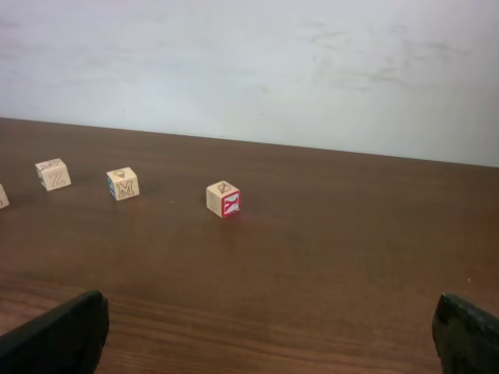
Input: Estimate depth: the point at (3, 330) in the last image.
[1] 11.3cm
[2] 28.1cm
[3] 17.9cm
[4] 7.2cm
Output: 2
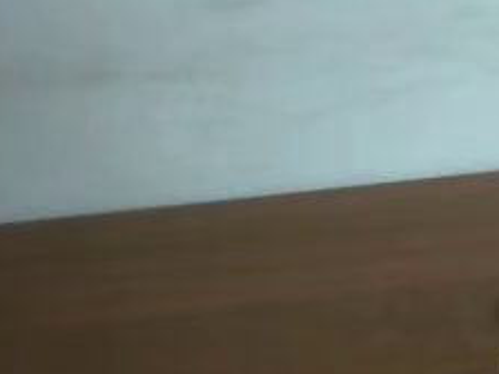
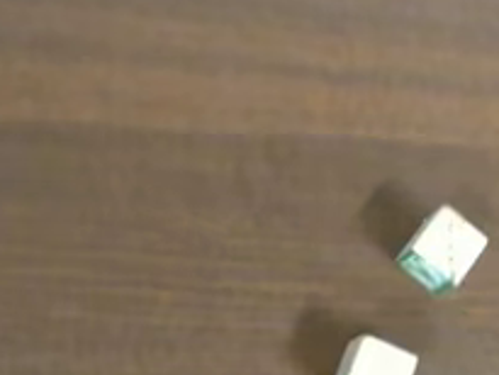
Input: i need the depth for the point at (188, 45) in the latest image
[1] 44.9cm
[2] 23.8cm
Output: 1
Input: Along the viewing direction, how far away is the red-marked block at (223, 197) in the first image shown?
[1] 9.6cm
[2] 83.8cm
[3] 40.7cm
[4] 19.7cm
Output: 3
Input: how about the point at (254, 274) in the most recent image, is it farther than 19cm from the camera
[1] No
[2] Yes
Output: 2
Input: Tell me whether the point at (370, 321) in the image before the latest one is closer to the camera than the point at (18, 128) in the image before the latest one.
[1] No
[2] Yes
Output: 2
